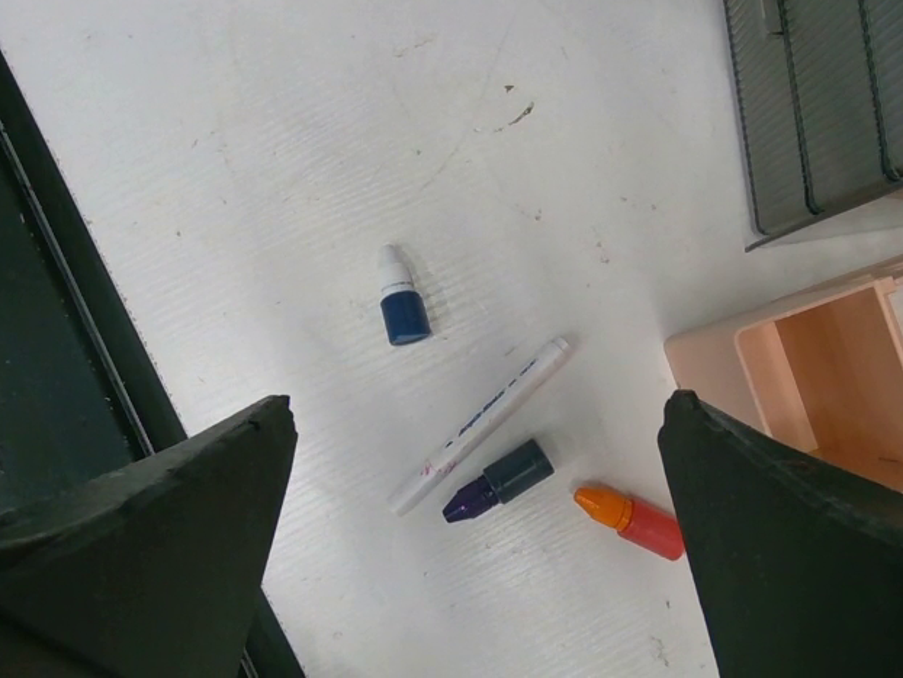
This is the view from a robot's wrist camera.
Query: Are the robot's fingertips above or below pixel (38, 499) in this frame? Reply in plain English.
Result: In the frame, the robot's fingertips are above pixel (38, 499).
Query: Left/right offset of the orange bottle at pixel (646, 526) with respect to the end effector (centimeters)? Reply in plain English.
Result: The left/right displacement of the orange bottle at pixel (646, 526) relative to the tool tip is 8.2 cm right.
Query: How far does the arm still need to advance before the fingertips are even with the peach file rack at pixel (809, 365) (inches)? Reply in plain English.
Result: In the pointing direction, the distance still to close between the jaws and the peach file rack at pixel (809, 365) is 4.3 in.
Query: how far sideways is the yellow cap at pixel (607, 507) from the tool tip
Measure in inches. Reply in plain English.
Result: The lateral shift required before the jaws line up with the yellow cap at pixel (607, 507) is 2.5 in right.
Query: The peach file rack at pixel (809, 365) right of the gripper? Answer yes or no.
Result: Yes
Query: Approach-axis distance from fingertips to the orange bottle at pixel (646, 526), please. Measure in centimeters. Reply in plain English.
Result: The gripper's remaining advance to be level with the orange bottle at pixel (646, 526) is 4.3 cm.
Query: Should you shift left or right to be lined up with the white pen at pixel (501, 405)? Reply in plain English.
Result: The white pen at pixel (501, 405) lies to the gripper's right.
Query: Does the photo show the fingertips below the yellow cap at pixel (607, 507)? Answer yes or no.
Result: No.
